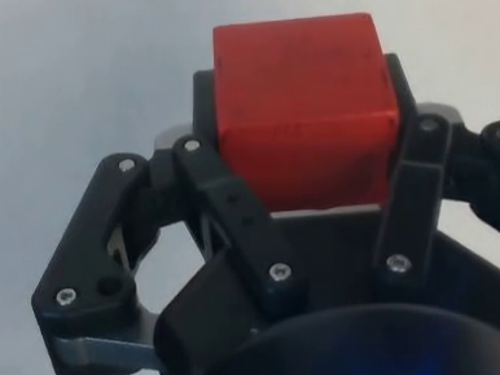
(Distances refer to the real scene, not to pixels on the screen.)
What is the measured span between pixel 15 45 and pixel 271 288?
31.5 cm

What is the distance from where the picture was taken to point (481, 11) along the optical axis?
39.4 cm

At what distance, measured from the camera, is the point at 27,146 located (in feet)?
1.478

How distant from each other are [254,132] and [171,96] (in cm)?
24.5

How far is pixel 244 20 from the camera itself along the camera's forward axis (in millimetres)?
398

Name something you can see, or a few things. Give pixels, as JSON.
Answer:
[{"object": "red block", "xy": [302, 110]}]

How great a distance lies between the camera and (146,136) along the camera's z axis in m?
0.444

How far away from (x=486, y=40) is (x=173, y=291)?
0.250m

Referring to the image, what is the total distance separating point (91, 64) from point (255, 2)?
0.307 feet

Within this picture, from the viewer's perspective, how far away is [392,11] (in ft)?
1.295

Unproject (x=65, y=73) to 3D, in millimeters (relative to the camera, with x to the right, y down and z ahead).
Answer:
(-99, -62, 419)

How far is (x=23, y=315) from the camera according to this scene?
547 mm

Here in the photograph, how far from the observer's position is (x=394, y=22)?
1.306 ft

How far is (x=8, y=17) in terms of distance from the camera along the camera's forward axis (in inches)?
15.69

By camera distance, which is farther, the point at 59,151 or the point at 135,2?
the point at 59,151

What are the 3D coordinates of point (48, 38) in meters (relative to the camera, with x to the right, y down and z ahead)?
(-0.105, -0.078, 0.406)
